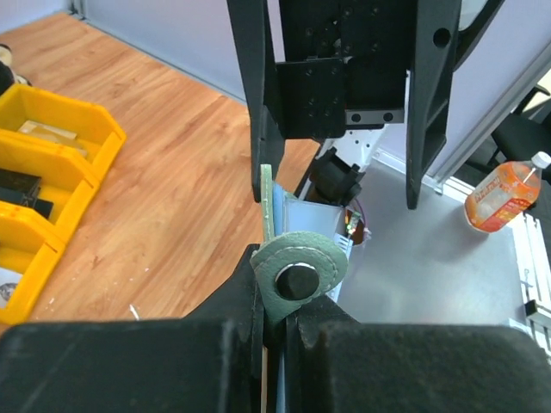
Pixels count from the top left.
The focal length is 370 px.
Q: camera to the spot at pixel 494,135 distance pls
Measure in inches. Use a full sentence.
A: The camera is separated from the spot at pixel 494,135 by 83.7in.
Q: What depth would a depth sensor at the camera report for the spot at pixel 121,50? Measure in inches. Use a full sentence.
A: Looking through the camera, the spot at pixel 121,50 is about 34.3in away.
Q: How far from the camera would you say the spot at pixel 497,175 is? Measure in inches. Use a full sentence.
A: The camera sees the spot at pixel 497,175 at a depth of 30.6in.
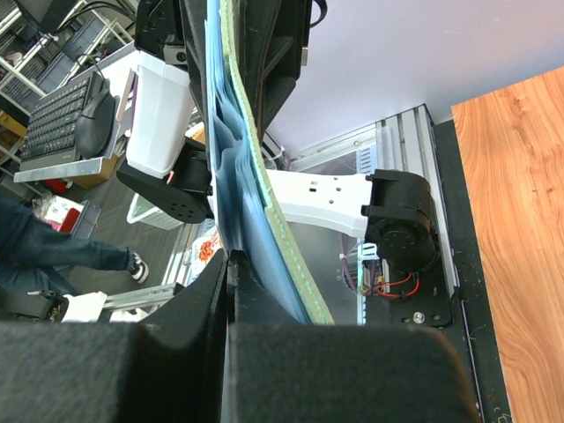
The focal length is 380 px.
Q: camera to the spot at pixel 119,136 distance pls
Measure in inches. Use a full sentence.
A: The camera is separated from the spot at pixel 119,136 by 19.8in.
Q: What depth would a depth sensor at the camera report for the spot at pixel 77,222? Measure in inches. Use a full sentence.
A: Looking through the camera, the spot at pixel 77,222 is about 130.0in away.
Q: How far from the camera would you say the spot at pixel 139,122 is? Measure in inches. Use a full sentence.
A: The camera sees the spot at pixel 139,122 at a depth of 14.7in.
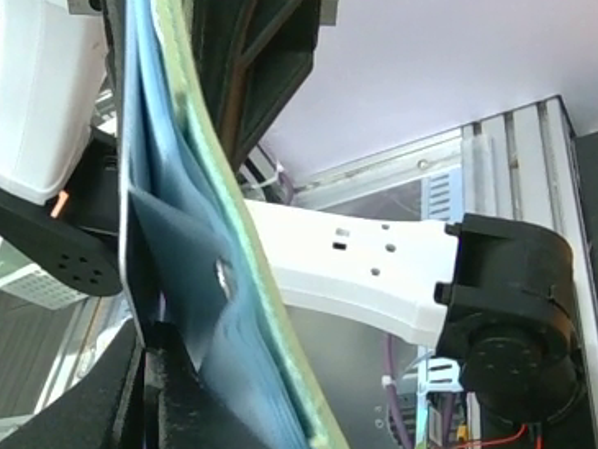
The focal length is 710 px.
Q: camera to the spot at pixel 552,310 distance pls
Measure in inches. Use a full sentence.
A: The camera is separated from the spot at pixel 552,310 by 15.9in.
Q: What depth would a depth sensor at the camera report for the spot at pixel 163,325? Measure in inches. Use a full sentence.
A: Looking through the camera, the spot at pixel 163,325 is about 4.8in away.
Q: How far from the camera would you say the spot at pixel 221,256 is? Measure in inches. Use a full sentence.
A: The camera sees the spot at pixel 221,256 at a depth of 4.0in.
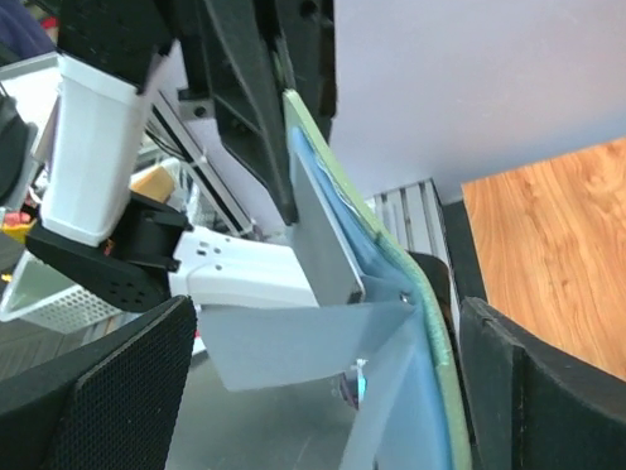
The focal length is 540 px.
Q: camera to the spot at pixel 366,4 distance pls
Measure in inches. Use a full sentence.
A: The camera is separated from the spot at pixel 366,4 by 24.9in.
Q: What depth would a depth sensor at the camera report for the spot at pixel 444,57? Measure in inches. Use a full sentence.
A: Looking through the camera, the spot at pixel 444,57 is about 26.5in away.
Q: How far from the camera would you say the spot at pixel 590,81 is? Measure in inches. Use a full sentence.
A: The camera sees the spot at pixel 590,81 at a depth of 26.8in.
